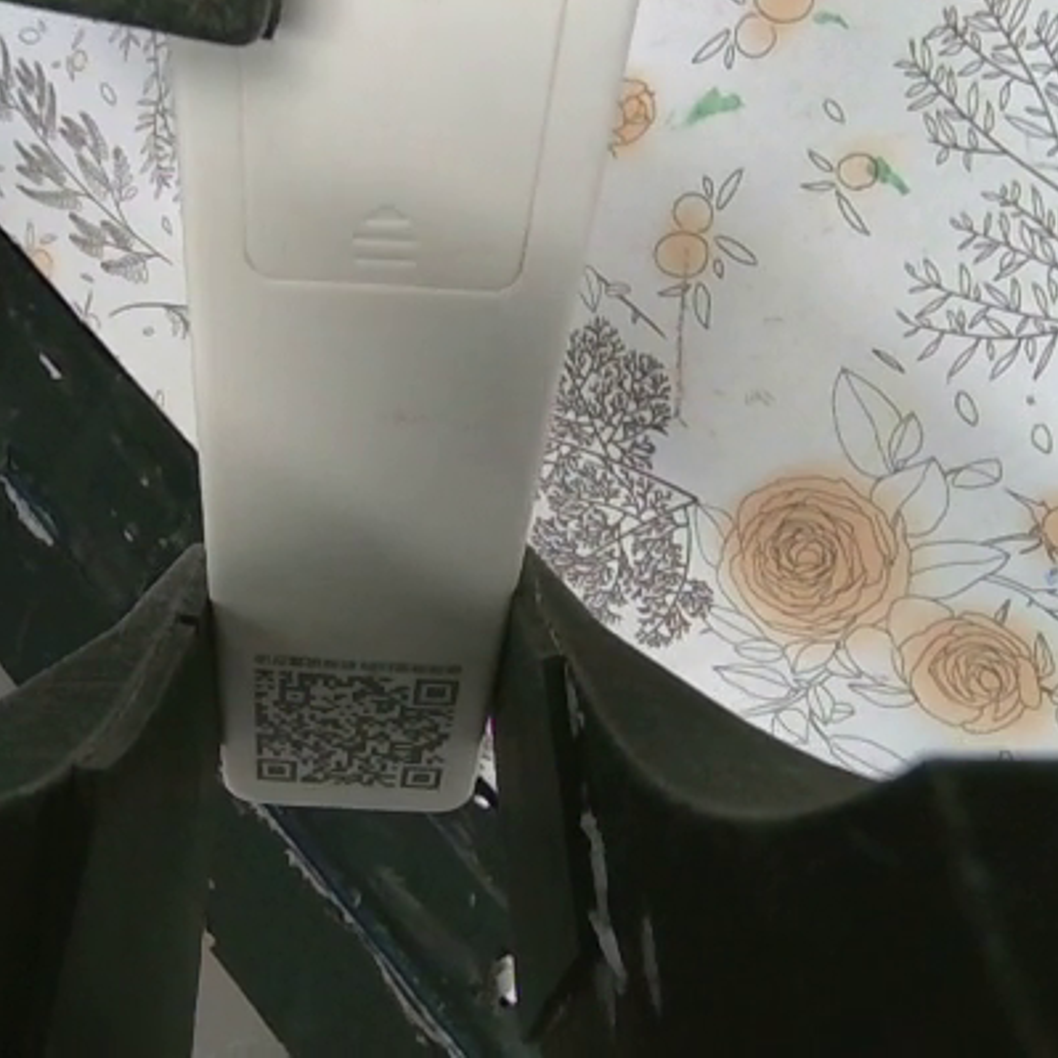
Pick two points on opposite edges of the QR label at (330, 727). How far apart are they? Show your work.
True span ≈ 2.5 cm
Edge pixels: (255, 726), (451, 729)
Apparent span = √((451 − 255)² + (729 − 726)²) = 196 px
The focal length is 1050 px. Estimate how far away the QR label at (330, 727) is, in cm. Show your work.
Depth = focal length × true span ÷ apparent span = 1050 × 2.5 ÷ 196 = 13.4 cm
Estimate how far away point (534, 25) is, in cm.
7.8
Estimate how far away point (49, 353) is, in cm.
35.3
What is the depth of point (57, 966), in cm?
6.0
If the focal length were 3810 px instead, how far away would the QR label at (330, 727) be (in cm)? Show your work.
Depth = focal length × true span ÷ apparent span = 3810 × 2.5 ÷ 196 = 48.6 cm
